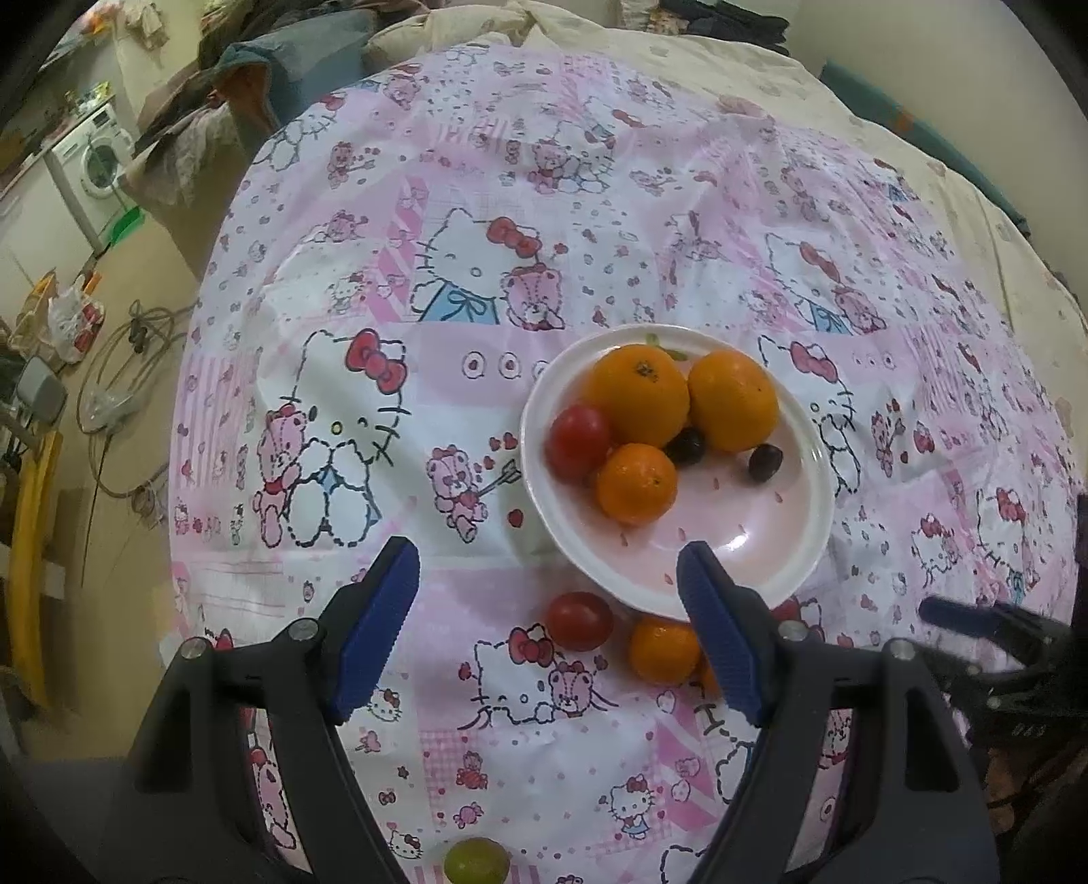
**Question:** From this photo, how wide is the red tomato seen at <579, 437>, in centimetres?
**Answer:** 3.2 cm.

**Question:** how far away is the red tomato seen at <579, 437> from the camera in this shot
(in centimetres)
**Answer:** 21.3 cm.

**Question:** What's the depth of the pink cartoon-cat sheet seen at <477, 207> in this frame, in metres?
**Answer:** 0.325 m.

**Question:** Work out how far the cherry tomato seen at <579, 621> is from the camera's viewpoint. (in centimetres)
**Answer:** 18.2 cm.

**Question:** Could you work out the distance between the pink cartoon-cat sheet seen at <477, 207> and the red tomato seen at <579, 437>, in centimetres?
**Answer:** 24.3 cm.

